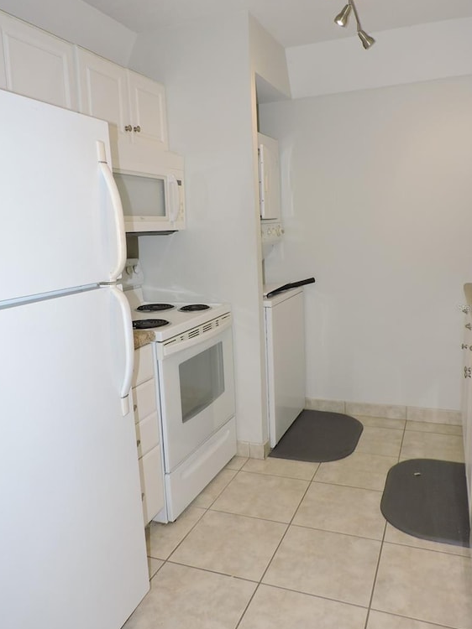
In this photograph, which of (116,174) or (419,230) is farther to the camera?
(419,230)

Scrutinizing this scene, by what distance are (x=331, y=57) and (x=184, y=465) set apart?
2.64 meters

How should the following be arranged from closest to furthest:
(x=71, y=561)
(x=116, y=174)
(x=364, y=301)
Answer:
1. (x=71, y=561)
2. (x=116, y=174)
3. (x=364, y=301)

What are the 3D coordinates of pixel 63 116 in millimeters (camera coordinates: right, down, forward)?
(-480, -553, 1363)

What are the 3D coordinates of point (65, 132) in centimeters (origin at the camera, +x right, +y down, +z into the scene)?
(-48, -51, 137)

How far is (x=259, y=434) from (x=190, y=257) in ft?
3.74

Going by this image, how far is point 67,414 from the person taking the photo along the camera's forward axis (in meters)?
1.40

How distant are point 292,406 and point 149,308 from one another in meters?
1.23

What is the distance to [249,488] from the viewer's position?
266 cm

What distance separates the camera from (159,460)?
7.42ft

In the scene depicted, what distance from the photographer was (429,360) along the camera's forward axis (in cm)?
331

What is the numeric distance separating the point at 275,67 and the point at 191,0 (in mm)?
765

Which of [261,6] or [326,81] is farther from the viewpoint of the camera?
[326,81]

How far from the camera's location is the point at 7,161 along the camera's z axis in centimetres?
119

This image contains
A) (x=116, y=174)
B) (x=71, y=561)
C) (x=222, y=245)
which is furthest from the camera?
(x=222, y=245)

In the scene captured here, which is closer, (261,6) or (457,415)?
(261,6)

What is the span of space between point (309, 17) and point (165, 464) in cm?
246

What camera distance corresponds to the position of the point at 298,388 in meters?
3.49

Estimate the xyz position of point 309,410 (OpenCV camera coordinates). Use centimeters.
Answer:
(54, 71, 368)

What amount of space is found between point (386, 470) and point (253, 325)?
1.10 m

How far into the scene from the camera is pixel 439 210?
312cm

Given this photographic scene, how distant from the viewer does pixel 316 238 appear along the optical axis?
3460 mm

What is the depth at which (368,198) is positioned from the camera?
3276 millimetres
